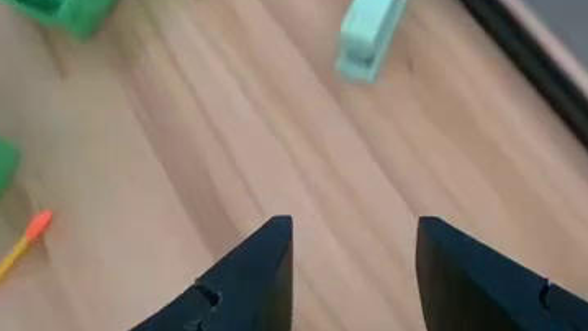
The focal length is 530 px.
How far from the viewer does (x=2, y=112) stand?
0.462 meters

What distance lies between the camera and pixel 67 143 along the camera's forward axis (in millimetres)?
447

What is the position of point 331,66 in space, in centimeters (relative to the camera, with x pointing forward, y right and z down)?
(43.1, 3.1, -8.1)

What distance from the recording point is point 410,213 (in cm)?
39.3

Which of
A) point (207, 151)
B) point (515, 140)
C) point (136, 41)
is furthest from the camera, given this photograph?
point (136, 41)

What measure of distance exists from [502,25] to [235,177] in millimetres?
241

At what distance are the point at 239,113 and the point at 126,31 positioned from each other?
0.434 feet

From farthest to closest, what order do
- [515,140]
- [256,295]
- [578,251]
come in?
[515,140] > [578,251] > [256,295]

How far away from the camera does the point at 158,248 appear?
41.3 centimetres

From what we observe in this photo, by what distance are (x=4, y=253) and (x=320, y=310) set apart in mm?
256

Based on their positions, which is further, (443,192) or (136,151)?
(136,151)

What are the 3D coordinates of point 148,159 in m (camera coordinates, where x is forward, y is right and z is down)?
(0.433, -0.118, -0.005)

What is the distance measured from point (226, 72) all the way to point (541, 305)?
396mm

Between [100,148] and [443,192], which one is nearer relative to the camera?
[443,192]

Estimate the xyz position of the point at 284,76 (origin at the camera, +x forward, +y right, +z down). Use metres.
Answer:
(0.434, -0.008, -0.073)

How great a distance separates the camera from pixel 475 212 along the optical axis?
0.387 metres

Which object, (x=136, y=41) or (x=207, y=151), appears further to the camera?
(x=136, y=41)

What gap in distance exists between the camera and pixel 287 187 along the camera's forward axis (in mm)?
411

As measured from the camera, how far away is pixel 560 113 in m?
0.391

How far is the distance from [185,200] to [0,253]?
6.12 inches

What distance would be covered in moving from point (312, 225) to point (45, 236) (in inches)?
8.41

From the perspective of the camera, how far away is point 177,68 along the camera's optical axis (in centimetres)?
45.0

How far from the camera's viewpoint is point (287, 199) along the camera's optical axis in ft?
1.341
